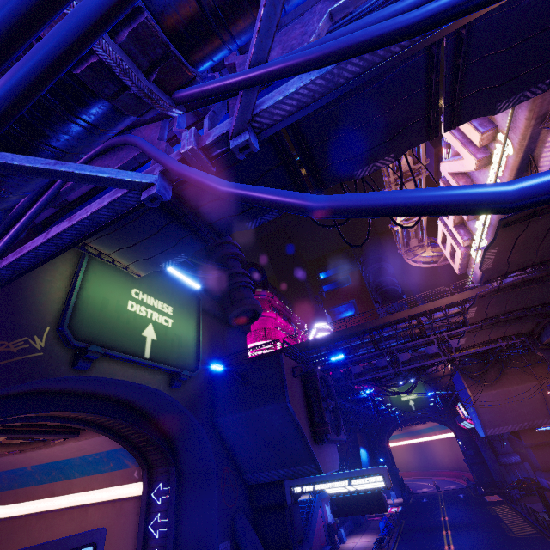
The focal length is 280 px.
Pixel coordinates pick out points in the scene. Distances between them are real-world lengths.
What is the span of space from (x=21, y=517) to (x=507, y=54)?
3348cm

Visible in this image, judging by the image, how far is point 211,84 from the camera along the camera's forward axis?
7.50 ft

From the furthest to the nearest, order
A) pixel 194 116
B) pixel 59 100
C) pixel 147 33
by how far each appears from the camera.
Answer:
pixel 194 116 > pixel 59 100 > pixel 147 33

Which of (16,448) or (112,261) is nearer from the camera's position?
(112,261)

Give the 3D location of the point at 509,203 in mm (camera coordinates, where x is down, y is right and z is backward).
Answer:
(-283, 922, -1083)

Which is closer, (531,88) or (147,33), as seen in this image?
(147,33)

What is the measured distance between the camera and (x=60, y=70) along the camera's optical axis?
1.38 m

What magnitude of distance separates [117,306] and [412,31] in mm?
13740

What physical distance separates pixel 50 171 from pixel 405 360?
31.3 meters

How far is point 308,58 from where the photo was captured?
1771mm

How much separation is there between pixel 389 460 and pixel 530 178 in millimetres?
66745

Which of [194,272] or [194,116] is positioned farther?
[194,272]

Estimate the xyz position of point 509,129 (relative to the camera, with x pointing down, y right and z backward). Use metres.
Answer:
(-5.29, 8.51, -9.99)

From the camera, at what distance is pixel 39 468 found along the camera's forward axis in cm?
1842

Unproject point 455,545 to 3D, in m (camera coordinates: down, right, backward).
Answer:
(24.40, 16.33, -24.83)

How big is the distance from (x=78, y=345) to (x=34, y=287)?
272 cm

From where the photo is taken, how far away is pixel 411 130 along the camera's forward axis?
8281mm

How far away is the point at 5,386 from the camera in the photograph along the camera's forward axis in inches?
335

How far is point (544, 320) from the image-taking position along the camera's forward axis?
15.0 m

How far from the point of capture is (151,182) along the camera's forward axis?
280 centimetres

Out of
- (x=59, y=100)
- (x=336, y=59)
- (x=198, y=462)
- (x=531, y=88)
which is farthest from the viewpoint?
(x=198, y=462)

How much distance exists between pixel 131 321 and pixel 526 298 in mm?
18312

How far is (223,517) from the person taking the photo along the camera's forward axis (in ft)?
47.2
